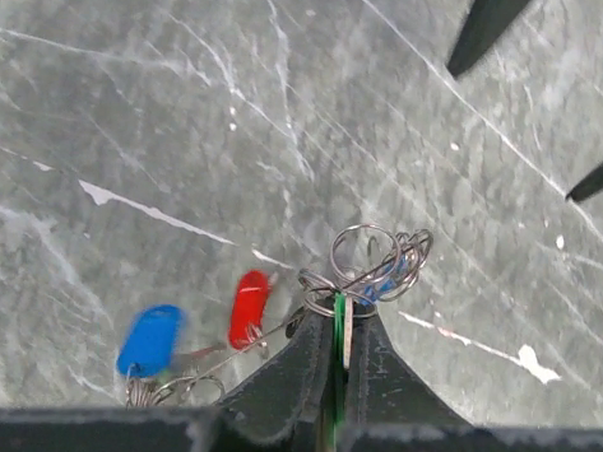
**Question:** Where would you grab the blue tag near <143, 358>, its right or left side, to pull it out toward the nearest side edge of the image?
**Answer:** left

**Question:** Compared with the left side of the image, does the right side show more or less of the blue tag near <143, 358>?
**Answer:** less

